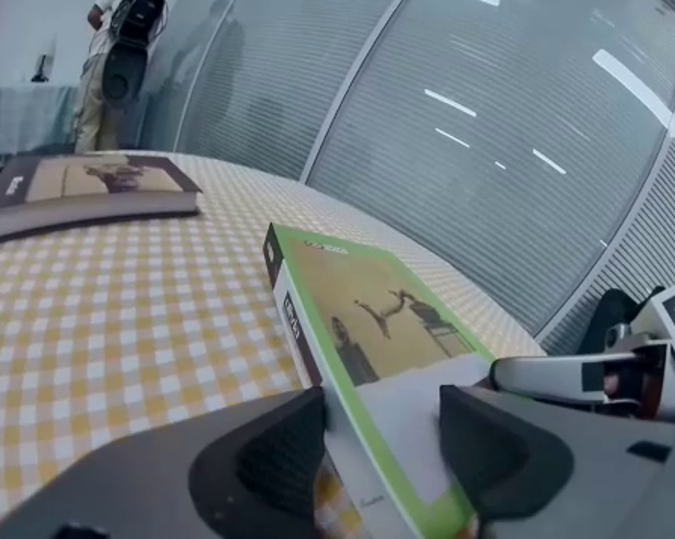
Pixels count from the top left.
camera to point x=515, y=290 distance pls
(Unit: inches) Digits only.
24.7
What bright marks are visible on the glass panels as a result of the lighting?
Reflections of ceiling lights.
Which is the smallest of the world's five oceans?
The Arctic Ocean.
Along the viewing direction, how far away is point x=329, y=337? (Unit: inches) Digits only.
5.3
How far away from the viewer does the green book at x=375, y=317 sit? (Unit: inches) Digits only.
6.6
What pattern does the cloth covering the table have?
The cloth has a yellow and white checked pattern.
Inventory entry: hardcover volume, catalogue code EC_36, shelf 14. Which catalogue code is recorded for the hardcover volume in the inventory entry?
The recorded catalogue code is EC_36.
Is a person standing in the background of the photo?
Yes, at the upper left.
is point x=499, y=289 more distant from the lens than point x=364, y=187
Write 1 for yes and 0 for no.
0
